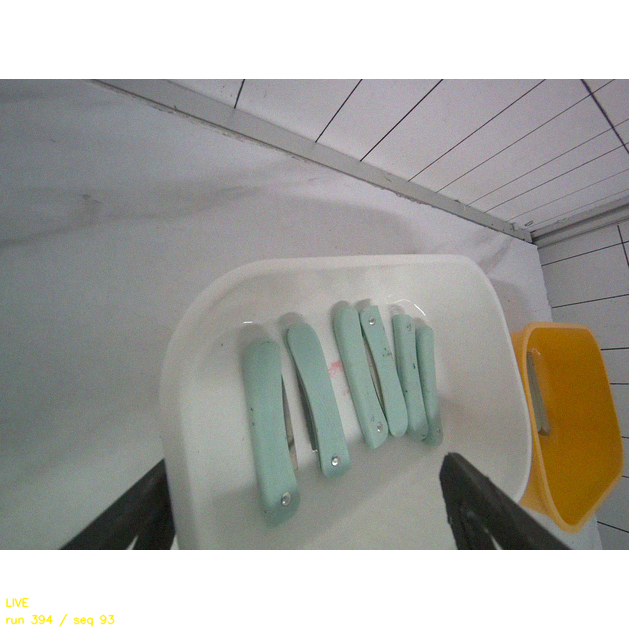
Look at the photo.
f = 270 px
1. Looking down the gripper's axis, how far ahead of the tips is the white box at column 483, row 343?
13.5 centimetres.
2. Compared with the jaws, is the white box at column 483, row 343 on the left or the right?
Right.
